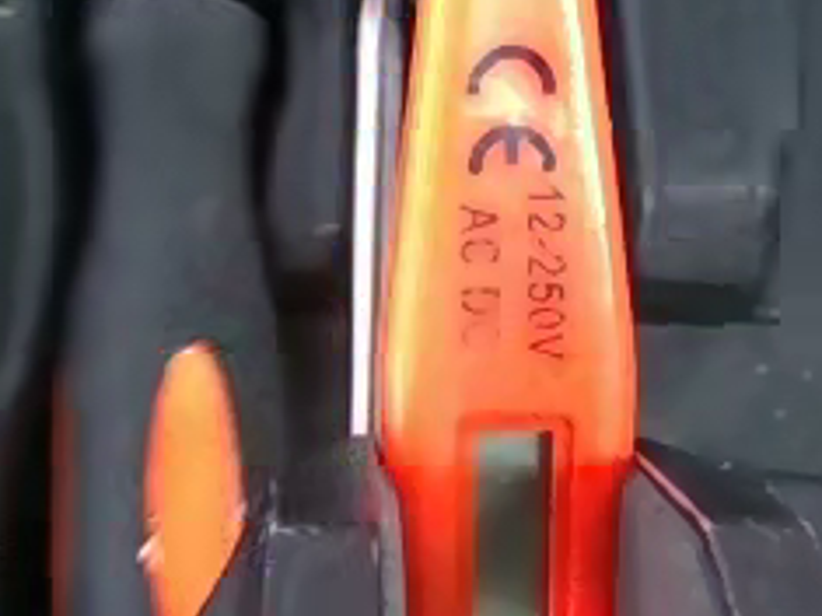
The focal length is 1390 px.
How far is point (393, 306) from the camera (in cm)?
9.5
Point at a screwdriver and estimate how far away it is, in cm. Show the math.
Position in the image: (508, 348)
Endpoints: (383, 337), (631, 337)
Size in the image = 631 - 383 = 248 px
Physical size ≈ 1.7 cm
Distance from the camera = focal length * physical size / size in the image = 1390 * 1.7 / 248 = 9.5 cm
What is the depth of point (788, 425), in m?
0.15
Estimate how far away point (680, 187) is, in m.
0.14
